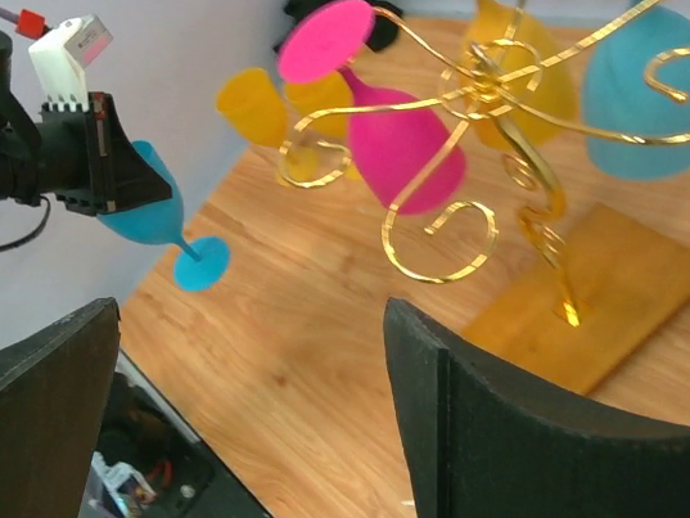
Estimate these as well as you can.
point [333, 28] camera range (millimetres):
380
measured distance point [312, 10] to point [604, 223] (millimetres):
582
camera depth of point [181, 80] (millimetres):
849
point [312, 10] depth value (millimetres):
901
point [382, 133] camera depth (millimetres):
422
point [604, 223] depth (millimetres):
579
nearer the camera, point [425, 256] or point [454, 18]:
point [425, 256]
